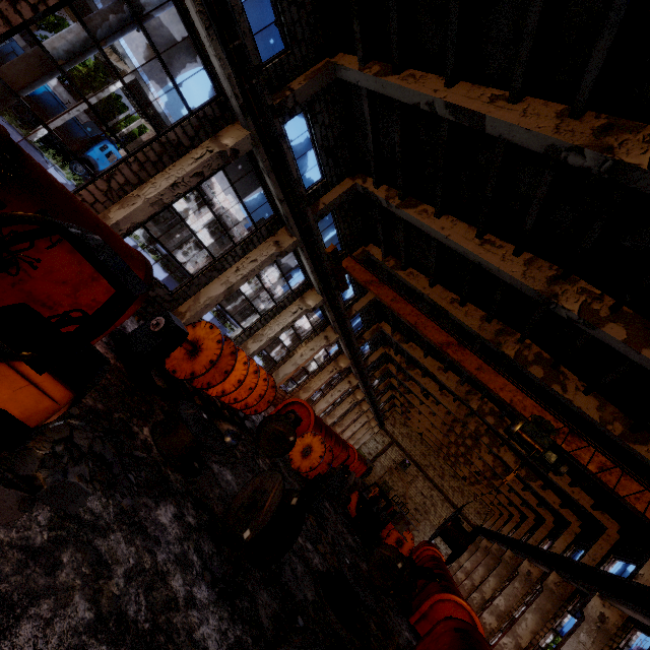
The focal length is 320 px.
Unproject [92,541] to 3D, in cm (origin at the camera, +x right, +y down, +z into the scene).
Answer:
(-281, 263, 394)

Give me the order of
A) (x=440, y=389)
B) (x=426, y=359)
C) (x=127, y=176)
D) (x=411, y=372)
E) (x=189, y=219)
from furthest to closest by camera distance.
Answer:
(x=189, y=219)
(x=411, y=372)
(x=440, y=389)
(x=426, y=359)
(x=127, y=176)

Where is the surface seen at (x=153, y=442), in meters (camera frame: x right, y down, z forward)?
(-3.52, 2.42, 6.69)

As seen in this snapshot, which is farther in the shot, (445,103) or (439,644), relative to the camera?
(439,644)

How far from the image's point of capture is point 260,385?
12.8 m

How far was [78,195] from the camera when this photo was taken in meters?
8.57

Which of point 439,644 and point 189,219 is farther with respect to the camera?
point 189,219

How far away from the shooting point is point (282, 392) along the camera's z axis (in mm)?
23031

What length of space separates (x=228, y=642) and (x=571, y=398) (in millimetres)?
13171

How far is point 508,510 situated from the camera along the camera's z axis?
117 feet

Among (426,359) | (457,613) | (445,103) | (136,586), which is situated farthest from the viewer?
(426,359)

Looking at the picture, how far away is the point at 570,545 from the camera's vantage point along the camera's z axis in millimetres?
20062

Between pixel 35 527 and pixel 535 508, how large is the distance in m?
31.5

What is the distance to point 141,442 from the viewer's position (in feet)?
20.8

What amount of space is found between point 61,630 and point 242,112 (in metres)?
10.4

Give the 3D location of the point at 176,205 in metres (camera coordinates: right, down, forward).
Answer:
(-13.63, -10.93, 29.77)

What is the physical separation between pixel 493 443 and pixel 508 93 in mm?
23076

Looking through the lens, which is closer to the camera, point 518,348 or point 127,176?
point 127,176

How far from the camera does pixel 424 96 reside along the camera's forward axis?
8.37 m

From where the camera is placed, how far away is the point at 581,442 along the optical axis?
34.8ft

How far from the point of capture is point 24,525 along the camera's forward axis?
11.3 ft

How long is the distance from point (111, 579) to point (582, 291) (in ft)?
39.7

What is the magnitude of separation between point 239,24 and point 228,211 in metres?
27.3
